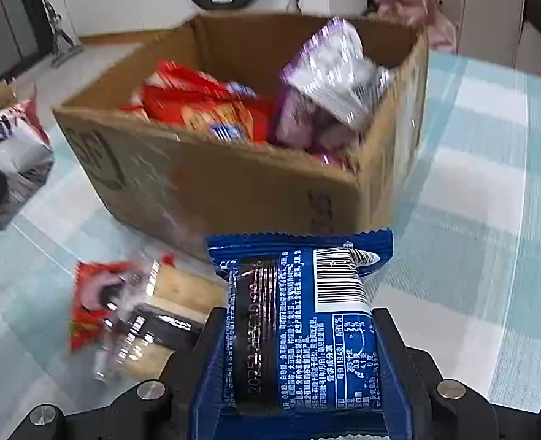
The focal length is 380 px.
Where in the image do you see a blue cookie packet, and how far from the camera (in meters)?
(300, 324), 0.107 meters

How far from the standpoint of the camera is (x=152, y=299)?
0.598 ft

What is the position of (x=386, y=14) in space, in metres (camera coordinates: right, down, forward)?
(0.612, -1.131, 1.771)

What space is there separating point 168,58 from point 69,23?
9.322 ft

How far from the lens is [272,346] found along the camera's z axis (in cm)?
10.3

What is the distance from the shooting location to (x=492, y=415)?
2.36 inches

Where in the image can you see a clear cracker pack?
(153, 324)

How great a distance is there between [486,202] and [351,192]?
18.1 centimetres

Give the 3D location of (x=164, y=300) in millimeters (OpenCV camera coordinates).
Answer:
(-54, 40, 183)

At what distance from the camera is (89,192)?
326 millimetres

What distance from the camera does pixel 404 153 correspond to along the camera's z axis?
0.22 m

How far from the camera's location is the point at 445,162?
0.945 feet

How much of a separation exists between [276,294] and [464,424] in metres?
0.07

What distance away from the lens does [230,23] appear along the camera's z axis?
291mm

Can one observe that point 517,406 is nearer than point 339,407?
No

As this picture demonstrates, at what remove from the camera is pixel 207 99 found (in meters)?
0.22

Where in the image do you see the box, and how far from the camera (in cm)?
(221, 183), 16.9 cm

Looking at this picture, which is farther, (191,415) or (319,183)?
(319,183)

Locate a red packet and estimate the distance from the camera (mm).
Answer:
(95, 294), 208 mm

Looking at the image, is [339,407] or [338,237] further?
[338,237]

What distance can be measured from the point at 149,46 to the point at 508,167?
1.048 ft
